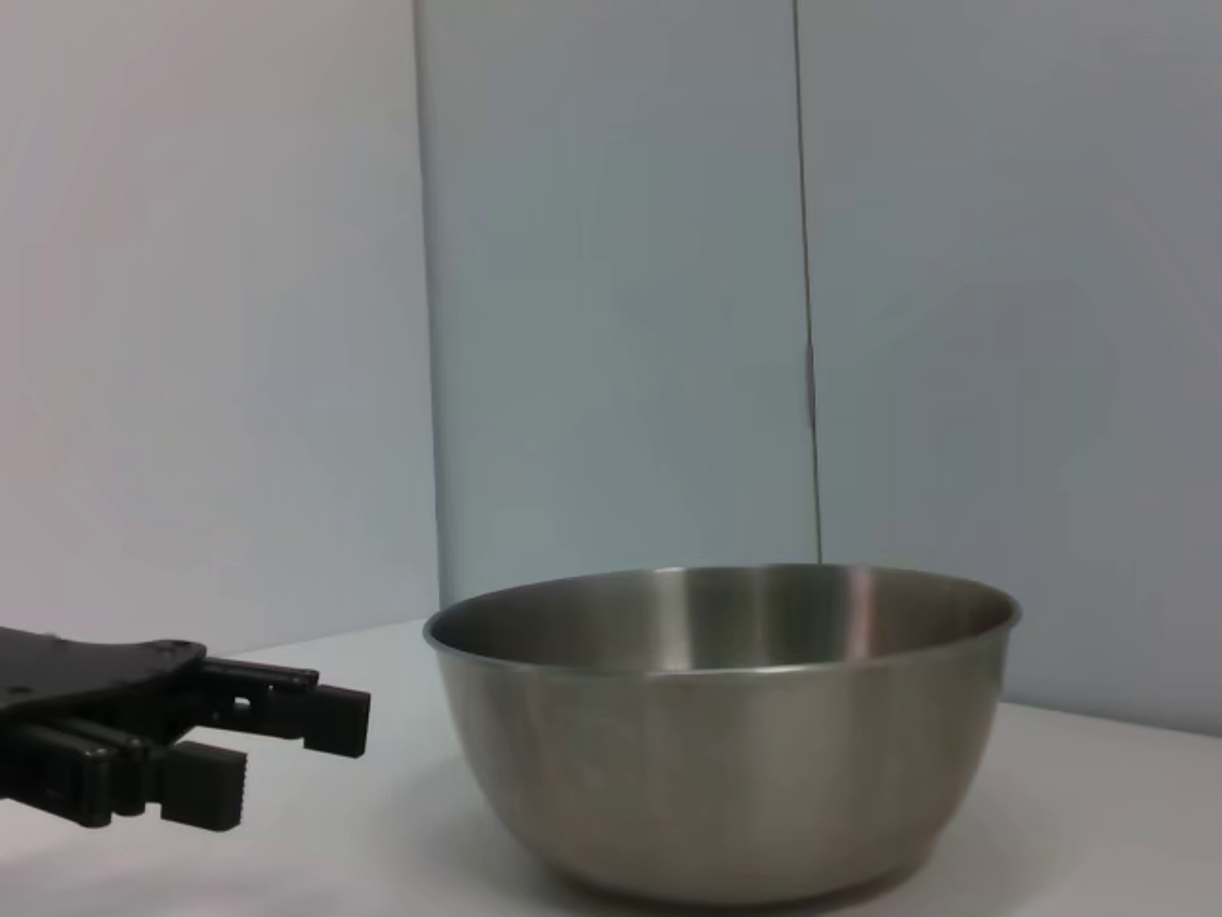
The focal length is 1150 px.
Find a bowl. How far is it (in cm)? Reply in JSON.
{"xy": [715, 736], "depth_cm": 34.8}
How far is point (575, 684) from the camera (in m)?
0.35
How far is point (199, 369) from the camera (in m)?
0.83
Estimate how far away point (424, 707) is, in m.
0.68
